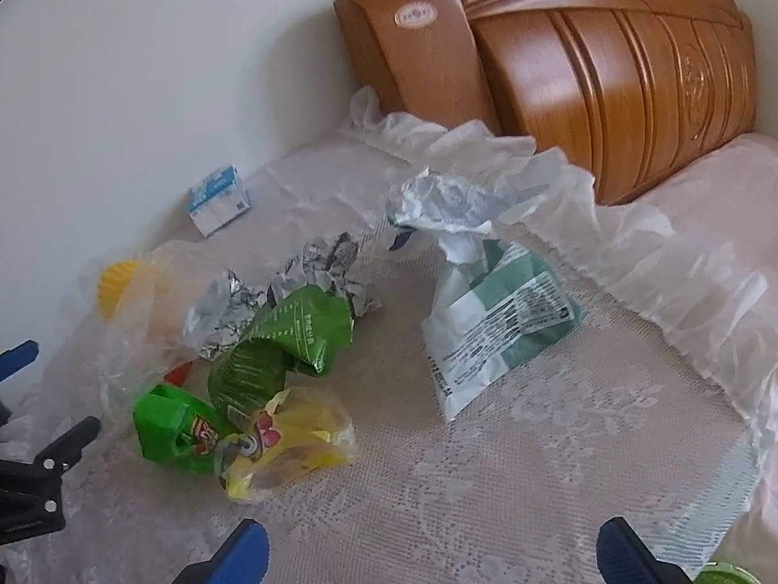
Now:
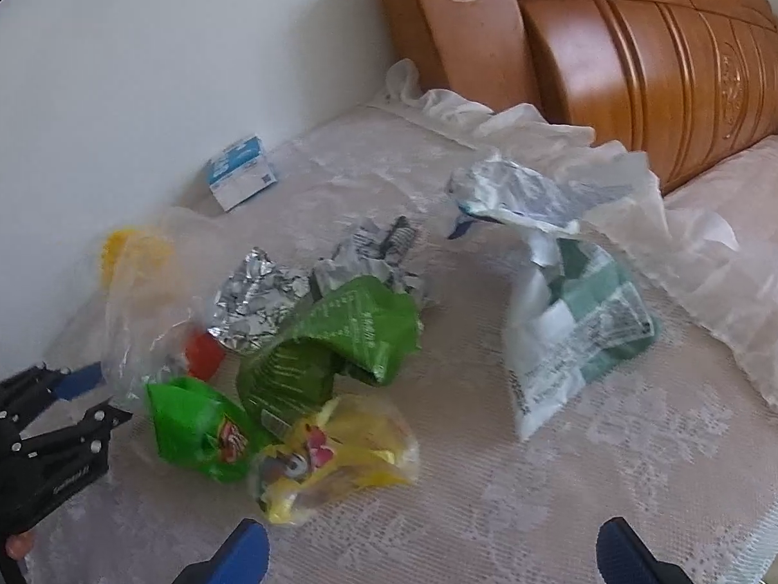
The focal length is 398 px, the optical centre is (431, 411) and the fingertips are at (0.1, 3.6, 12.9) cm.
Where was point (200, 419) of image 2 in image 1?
[175, 419]
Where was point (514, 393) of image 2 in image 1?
[435, 376]
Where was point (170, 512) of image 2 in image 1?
[153, 504]
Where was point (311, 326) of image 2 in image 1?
[263, 329]
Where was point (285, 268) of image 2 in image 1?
[252, 286]
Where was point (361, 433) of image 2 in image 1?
[310, 422]
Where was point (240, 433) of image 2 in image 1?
[211, 428]
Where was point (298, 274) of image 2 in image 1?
[262, 290]
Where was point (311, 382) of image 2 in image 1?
[267, 379]
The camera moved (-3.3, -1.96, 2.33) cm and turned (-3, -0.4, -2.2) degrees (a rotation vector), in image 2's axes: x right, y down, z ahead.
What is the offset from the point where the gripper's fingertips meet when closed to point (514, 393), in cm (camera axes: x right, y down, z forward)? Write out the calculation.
Match in image 1: (435, 376)
Lens distortion: small
Corrected for the turn = (435, 376) rotated by (3, 0.4, 2.2) degrees = (440, 355)
Shift in x = 440 - 514 = -74 px
Pixels from centre = 440 - 431 = 9 px
Depth = (focal length * move right - pixels from centre * move ahead) / shift = (398 * (-3.3) - 9 * 2.33) / (-74) = (-1313.4 - 20.97) / (-74) = -1334.37 / (-74) = 18.0 cm
Right of the camera = (x - centre x) * depth / focal length = (514 - 431) * 18.0 / 398 = 3.8 cm
Down from the camera = (y - centre y) * depth / focal length = (393 - 411) * 18.0 / 398 = -0.8 cm
From the fingertips = (right, down, depth) - fingertips = (3.8, -0.8, 18.0) - (0.1, 3.6, 12.9) = (3.7, -4.4, 5.1) cm
Between the fingers? no
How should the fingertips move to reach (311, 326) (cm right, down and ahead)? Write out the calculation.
Match in image 1: (263, 329)
Lens distortion: too large to triangulate
Depth by eye ≈ 17.5 cm
Right of the camera ≈ -5.6 cm
Down from the camera ≈ -3.9 cm
From the fingertips = (right, down, depth) - fingertips = (-5.6, -3.9, 17.5) - (0.1, 3.6, 12.9) = (-5.7, -7.5, 4.6) cm
Between the fingers? no
